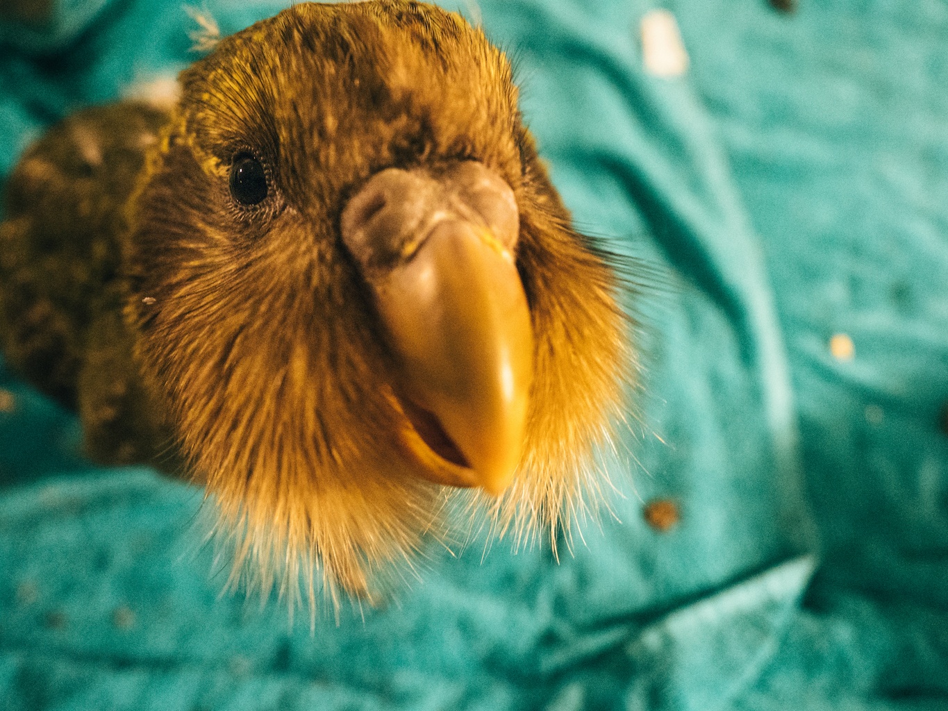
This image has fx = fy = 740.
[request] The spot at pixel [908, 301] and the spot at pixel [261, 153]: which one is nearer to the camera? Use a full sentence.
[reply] Depth-wise, of the spot at pixel [908, 301] and the spot at pixel [261, 153], the nearer is the spot at pixel [261, 153].
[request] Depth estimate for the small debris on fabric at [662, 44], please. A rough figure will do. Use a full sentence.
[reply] Relative to the camera, the small debris on fabric at [662, 44] sits at a depth of 186 mm.
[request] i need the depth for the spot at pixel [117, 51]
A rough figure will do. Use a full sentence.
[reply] The estimated depth of the spot at pixel [117, 51] from the camera is 164 mm.
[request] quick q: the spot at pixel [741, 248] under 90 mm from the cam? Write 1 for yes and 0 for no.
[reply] 0
